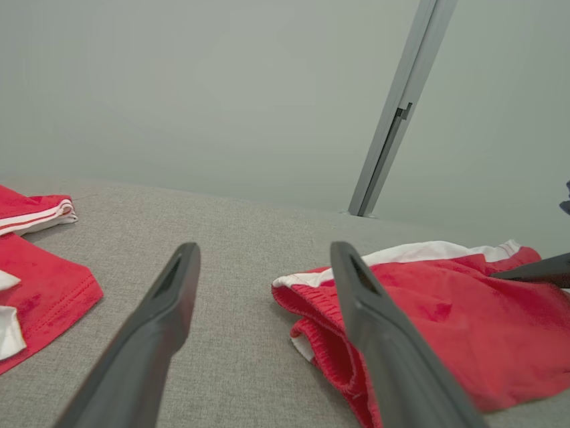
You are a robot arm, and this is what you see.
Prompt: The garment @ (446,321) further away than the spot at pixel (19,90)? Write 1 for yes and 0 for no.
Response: 0

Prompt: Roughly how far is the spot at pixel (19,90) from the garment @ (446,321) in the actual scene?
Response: 774 mm.

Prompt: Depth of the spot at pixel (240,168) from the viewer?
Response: 721 mm.

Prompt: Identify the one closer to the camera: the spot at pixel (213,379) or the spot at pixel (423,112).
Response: The spot at pixel (213,379).

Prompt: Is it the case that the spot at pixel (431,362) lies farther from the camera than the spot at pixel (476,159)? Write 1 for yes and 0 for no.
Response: 0

